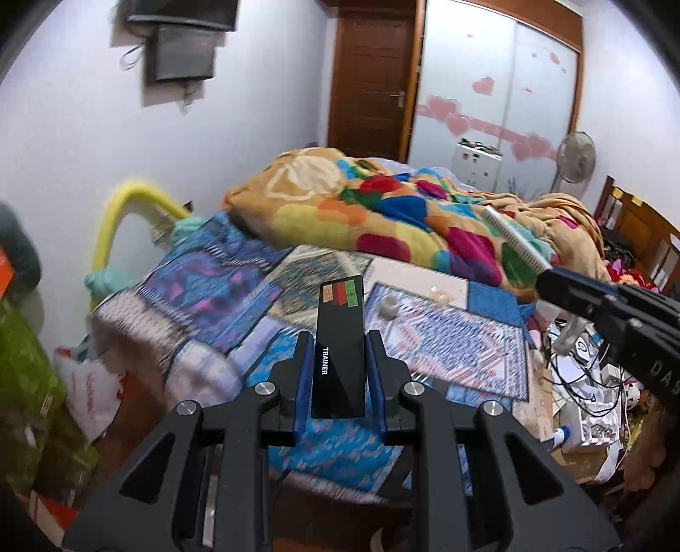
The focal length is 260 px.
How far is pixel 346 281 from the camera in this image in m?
0.145

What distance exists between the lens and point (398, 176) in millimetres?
1116

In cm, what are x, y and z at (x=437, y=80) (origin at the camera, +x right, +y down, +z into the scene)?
(78.7, -158.0, 159.3)

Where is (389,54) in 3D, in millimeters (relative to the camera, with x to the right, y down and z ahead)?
(508, -2289, 1967)

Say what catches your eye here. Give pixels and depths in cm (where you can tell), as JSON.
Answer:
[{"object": "colourful blanket", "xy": [382, 212], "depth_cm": 72.1}, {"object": "flat black box marked TRAINER", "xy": [340, 344], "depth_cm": 11.9}, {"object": "yellow foam tube", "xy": [134, 190], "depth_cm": 80.1}, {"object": "tape roll", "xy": [389, 306], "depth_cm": 45.3}, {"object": "crumpled clear wrapper", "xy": [442, 294]}, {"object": "white plastic bag", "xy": [91, 390]}]

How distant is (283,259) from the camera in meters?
0.564

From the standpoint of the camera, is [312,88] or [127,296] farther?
[312,88]

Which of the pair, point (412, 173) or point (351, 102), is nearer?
point (412, 173)

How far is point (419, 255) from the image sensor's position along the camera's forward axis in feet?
2.026

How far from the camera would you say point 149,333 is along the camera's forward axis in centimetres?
32.2

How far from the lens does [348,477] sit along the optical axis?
0.988ft

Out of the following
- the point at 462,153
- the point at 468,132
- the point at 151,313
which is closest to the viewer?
the point at 151,313

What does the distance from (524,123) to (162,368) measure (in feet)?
8.663

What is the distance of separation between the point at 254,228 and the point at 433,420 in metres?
0.723

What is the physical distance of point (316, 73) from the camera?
2121 millimetres

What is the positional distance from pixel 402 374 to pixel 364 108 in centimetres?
298.3

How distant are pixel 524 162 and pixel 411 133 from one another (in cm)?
107.1

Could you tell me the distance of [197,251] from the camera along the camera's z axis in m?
0.538
